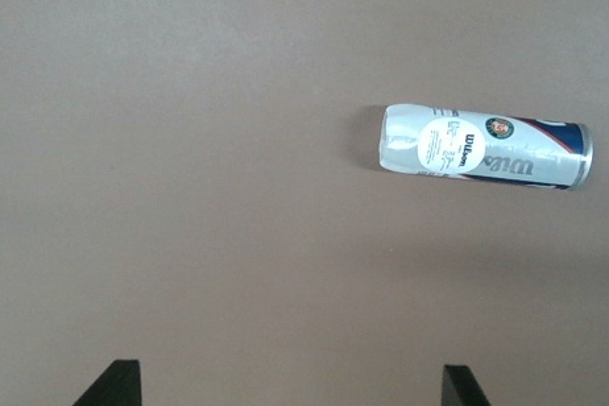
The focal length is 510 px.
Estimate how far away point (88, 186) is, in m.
0.63
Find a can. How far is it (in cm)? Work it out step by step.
Position in the image: (427, 141)
Opposite edges: (381, 135), (591, 159)
Size in the image = sqrt((591 - 381)^2 + (159 - 135)^2) = 211 px
Physical size ≈ 21.9 cm
Distance = focal length * physical size / size in the image = 510 * 21.9 / 211 = 52.9 cm
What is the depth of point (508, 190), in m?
0.61
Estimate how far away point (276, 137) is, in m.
0.61
